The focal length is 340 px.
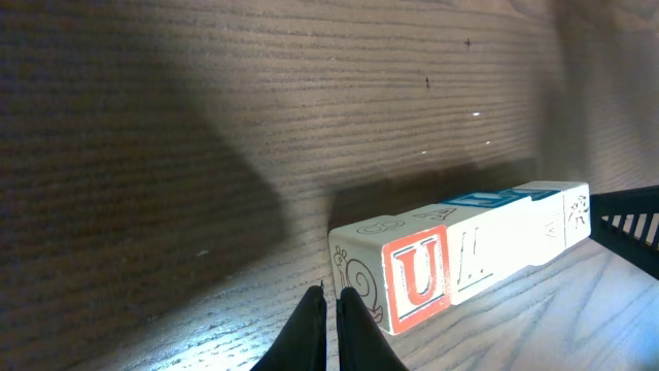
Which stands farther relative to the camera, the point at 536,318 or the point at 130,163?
the point at 536,318

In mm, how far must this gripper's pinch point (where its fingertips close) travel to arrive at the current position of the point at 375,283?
18

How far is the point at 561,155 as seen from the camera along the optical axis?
0.775 ft

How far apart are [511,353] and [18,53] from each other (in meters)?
0.26

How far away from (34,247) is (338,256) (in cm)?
8.6

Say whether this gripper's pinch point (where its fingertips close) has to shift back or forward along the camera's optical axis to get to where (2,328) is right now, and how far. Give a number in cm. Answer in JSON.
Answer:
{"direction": "back", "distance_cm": 1.8}

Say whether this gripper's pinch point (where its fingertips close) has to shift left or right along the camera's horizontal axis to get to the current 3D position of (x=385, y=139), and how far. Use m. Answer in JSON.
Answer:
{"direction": "right", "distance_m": 0.024}

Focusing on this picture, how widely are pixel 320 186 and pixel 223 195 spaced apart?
1.42 inches

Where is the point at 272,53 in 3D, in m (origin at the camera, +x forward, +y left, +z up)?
(0.113, 0.021, 0.045)

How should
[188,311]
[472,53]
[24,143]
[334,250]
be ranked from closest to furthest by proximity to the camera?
[24,143], [188,311], [334,250], [472,53]

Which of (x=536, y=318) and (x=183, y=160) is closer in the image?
(x=183, y=160)

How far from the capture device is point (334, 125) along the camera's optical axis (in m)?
0.13

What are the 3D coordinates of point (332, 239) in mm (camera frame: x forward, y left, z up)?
(124, 0, -20)

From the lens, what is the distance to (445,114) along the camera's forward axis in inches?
6.46

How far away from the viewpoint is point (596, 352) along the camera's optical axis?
0.28 m

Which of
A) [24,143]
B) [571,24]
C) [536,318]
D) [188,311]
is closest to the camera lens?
[24,143]

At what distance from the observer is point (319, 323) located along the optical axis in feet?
0.24

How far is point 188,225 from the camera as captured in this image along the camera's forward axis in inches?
3.93

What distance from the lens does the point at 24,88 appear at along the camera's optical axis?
79mm

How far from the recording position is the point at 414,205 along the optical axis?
0.15 meters

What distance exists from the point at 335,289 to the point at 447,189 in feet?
0.26

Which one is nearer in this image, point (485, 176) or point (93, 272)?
point (93, 272)

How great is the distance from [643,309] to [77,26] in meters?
0.49

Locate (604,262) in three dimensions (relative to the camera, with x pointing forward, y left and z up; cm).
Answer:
(28.1, -23.2, -6.5)

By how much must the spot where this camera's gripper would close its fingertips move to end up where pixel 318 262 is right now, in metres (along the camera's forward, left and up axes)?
(0.030, 0.004, 0.005)

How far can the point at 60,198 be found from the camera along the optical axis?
8.3 centimetres

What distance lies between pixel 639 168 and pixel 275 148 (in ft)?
1.29
